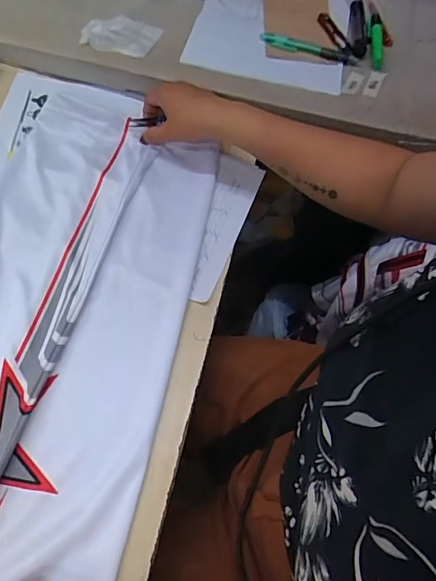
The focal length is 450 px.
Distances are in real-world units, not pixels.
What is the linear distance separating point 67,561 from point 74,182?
38.2cm

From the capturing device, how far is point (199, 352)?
470mm

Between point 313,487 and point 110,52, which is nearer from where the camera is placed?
point 313,487

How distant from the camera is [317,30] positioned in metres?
0.756

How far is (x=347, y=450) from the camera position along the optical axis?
10.96 inches

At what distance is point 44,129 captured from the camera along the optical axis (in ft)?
1.856

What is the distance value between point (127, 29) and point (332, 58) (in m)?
0.286

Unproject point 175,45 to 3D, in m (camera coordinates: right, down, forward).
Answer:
(-0.062, -0.364, 0.671)

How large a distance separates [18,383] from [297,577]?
0.287 m

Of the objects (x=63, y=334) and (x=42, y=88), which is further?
(x=42, y=88)

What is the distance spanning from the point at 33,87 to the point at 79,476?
50.3 cm

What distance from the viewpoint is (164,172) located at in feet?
1.847

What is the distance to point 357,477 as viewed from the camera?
0.265 metres

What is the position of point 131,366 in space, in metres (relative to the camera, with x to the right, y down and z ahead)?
(-0.085, 0.074, 0.446)

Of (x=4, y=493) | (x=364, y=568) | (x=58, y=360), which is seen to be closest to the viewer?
(x=364, y=568)

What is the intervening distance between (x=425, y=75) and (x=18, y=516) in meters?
0.719

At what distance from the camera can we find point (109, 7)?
2.173ft

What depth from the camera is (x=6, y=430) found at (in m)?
0.398

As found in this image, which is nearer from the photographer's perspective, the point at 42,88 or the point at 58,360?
the point at 58,360

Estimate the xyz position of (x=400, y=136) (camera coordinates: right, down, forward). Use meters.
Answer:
(0.231, -0.196, 0.576)

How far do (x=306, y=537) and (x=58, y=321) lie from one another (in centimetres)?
29.7

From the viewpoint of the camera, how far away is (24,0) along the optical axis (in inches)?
25.48

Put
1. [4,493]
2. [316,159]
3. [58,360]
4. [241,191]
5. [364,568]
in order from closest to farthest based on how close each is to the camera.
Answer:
[364,568], [4,493], [58,360], [316,159], [241,191]
